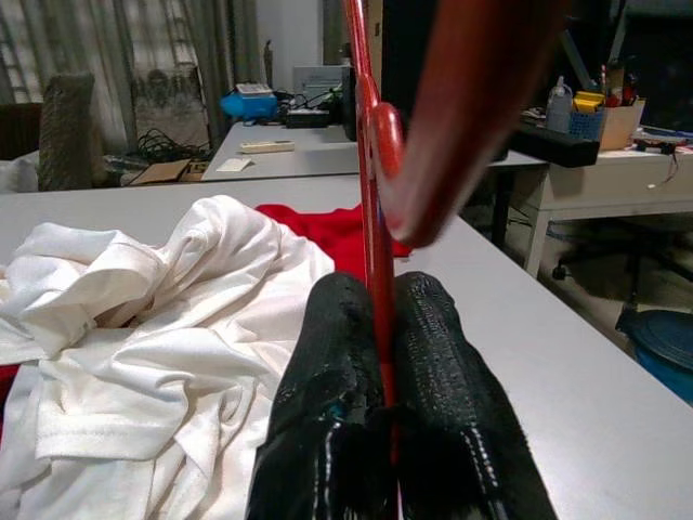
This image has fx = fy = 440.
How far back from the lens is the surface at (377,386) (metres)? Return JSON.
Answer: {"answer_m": 0.063}
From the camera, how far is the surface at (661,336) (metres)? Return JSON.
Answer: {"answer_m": 1.008}
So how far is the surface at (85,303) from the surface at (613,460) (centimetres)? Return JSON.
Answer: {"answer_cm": 30.0}
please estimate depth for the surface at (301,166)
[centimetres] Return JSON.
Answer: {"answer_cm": 93.5}
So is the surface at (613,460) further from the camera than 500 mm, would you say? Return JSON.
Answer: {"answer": false}
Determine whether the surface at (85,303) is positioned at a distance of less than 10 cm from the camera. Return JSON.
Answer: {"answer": false}
